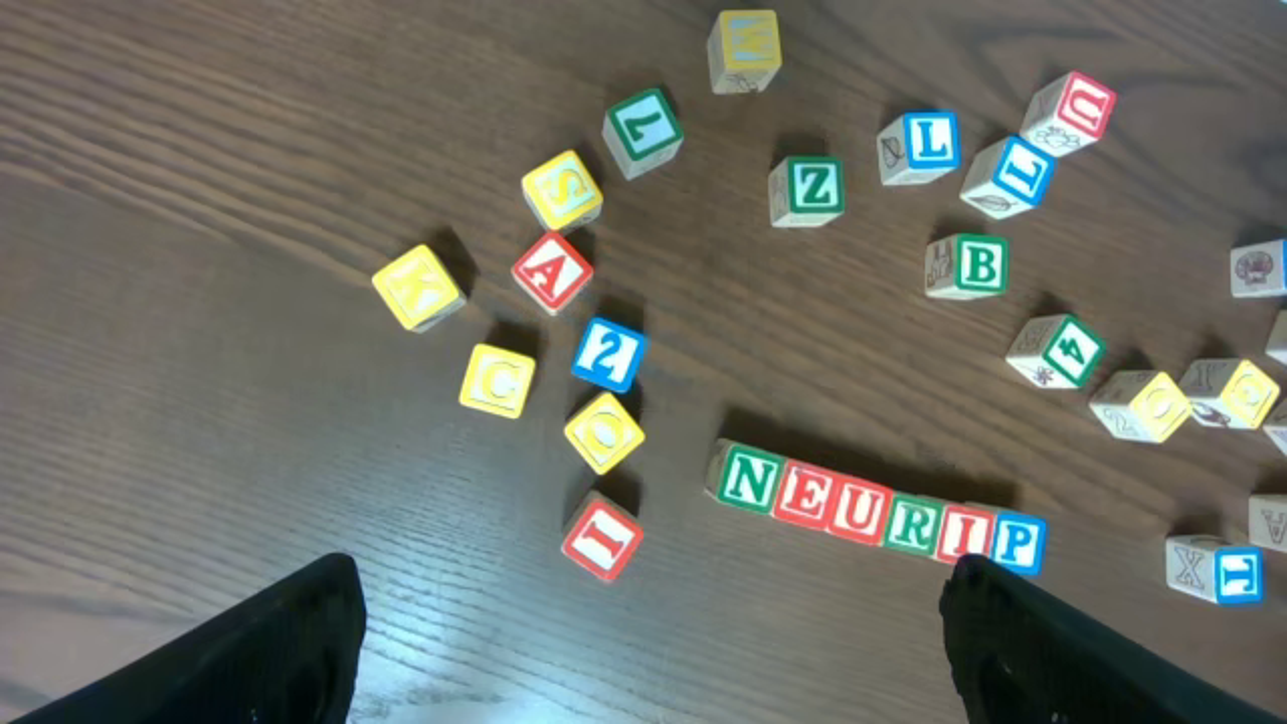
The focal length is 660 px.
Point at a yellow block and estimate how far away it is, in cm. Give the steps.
Location: (503, 371)
Opposite edges: (468, 373), (528, 390)
Size in the image = √((528 − 468)² + (390 − 373)²) = 62 px
Actual size ≈ 2.9 cm
Depth = focal length × actual size ÷ size in the image = 660 × 2.9 ÷ 62 = 30.9 cm
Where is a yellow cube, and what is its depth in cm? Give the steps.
Location: (606, 433)
Opposite edges: (584, 410), (624, 458)
Size in the image = √((624 − 584)² + (458 − 410)²) = 62 px
Actual size ≈ 3.0 cm
Depth = focal length × actual size ÷ size in the image = 660 × 3.0 ÷ 62 = 31.9 cm
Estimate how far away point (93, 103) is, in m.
0.316
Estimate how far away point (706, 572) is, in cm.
35.3
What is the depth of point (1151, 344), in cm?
39.3
